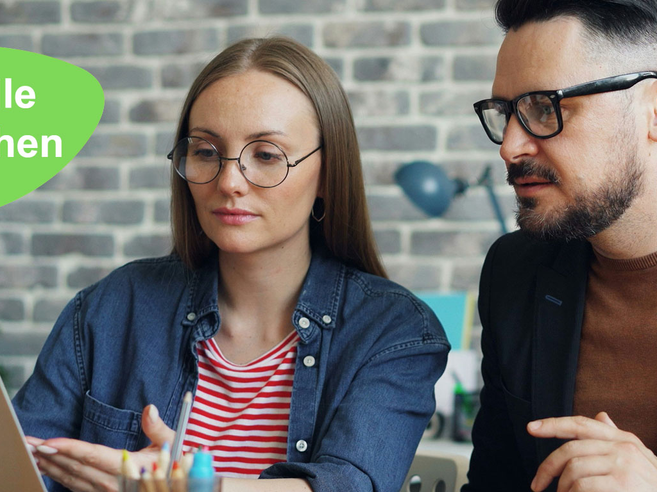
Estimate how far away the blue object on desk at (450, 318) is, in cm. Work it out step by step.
Edge pixels: (453, 291), (454, 350)
True span ≈ 16.7 cm
Span in pixels = √((454 − 453)² + (350 − 291)²) = 59 px
Focal length ≈ 980 px
Depth = focal length × true span / span in pixels = 980 × 16.7 / 59 = 277.4 cm
